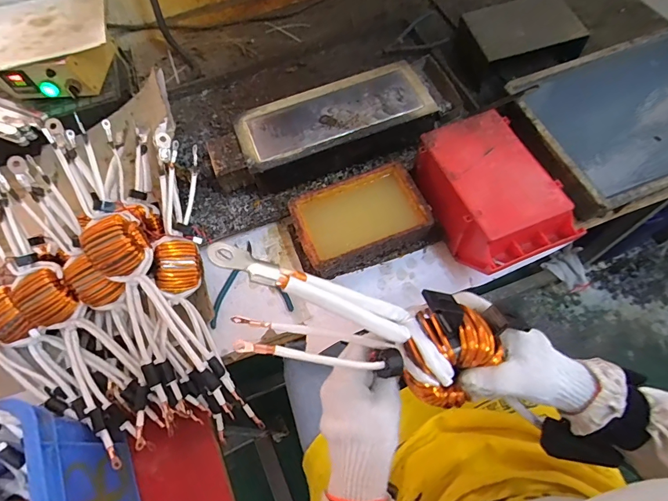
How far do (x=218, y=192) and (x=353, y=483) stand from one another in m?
0.559

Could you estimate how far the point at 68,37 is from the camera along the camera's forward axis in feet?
2.427

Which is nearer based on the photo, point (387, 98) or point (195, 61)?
point (387, 98)

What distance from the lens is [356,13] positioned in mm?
956

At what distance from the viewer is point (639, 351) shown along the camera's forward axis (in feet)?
4.693

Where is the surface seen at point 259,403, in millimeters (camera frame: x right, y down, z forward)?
(-209, 428, 1090)

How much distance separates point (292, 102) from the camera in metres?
0.713

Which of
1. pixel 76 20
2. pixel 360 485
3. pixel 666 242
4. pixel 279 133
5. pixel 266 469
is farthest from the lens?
pixel 666 242

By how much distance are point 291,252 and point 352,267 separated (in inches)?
4.45

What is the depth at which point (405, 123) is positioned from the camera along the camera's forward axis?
2.223 feet

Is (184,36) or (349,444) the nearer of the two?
(349,444)

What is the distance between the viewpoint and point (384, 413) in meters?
0.324

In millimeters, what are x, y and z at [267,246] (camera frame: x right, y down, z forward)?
(-115, -7, 673)

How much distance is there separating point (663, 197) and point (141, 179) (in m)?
0.976

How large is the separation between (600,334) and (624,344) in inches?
3.48

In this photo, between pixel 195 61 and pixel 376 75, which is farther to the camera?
pixel 195 61

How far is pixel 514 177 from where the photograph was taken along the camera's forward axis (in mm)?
557

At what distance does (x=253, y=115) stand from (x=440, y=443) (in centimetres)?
61.5

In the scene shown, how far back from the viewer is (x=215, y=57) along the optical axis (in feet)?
3.025

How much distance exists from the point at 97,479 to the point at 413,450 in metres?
0.438

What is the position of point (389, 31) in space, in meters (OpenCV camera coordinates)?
(0.135, -0.530, 0.923)

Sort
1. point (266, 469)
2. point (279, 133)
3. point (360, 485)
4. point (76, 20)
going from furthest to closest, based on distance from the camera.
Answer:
point (266, 469) > point (76, 20) > point (279, 133) > point (360, 485)

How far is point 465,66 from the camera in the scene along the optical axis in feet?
2.930
